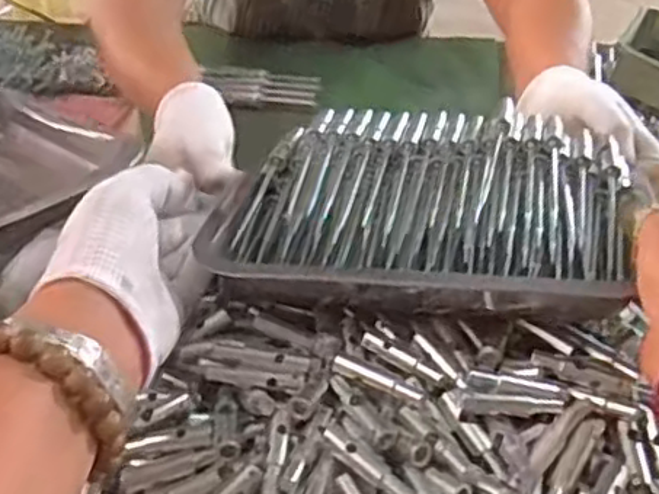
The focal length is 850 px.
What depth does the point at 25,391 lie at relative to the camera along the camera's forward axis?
32.6 cm

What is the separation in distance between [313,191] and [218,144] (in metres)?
0.072

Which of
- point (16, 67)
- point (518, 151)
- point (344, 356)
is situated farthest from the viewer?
point (16, 67)

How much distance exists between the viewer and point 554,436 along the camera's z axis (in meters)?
0.405

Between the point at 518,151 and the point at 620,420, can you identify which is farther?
the point at 518,151

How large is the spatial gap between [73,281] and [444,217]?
22.6 cm

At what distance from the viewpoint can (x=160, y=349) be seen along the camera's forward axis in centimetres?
38.6

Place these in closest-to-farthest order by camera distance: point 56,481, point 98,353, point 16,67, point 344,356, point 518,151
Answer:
point 56,481
point 98,353
point 344,356
point 518,151
point 16,67

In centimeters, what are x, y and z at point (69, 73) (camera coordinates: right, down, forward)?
(-29.2, -19.5, 96.3)

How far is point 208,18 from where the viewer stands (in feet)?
3.387

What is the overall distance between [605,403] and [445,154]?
0.180 m

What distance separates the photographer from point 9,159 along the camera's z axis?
0.567 meters

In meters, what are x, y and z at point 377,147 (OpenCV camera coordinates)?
(0.030, -0.063, 0.533)

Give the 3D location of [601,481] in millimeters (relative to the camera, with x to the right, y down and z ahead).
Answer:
(128, 111, 394)

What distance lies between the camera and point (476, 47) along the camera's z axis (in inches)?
38.41

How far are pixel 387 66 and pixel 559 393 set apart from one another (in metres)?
0.634

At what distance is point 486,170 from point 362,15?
0.555 m

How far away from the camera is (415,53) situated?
3.281 ft

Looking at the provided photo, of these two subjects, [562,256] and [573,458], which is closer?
[573,458]

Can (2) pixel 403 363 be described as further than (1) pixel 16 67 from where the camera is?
No

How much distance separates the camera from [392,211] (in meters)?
0.503

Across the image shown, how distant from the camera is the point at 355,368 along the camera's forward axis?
1.435ft

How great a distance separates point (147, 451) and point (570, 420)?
0.210 metres
